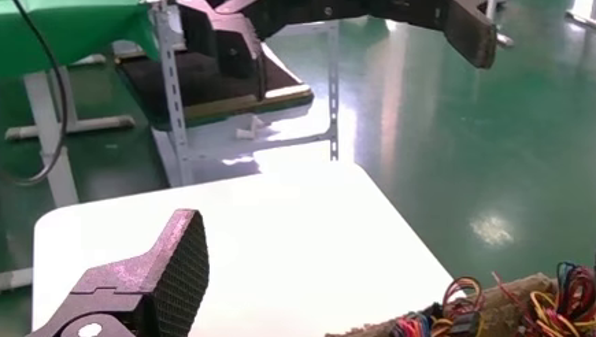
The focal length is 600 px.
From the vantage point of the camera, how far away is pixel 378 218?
99.3cm

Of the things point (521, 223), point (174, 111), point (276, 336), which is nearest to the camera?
point (276, 336)

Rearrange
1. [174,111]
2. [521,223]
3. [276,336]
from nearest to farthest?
[276,336] → [174,111] → [521,223]

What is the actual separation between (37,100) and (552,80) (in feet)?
8.426

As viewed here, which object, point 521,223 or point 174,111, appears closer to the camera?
point 174,111

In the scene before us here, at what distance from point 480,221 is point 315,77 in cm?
134.2

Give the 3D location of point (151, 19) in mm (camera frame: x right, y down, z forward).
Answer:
(-328, -337, 1415)

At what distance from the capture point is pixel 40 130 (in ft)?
5.150

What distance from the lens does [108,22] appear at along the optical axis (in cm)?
139.8

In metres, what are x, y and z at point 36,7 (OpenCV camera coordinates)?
(-0.556, -0.344, 1.358)

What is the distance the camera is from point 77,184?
2.229 m

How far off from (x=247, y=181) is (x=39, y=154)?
161.7 cm

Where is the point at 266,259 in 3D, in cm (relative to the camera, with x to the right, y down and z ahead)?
(-4.6, 14.0, 92.4)

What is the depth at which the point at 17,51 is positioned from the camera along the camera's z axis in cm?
138.7

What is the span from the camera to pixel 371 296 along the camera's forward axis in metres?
0.844

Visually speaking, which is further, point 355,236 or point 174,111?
point 174,111

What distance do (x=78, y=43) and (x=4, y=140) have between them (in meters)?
1.354

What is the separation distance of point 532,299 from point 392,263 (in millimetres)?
453

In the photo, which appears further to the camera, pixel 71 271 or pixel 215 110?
pixel 215 110

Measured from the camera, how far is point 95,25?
4.581 feet

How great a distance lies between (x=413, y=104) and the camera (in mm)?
2939

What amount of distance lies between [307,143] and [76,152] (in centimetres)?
106.1

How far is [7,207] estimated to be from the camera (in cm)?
212.7
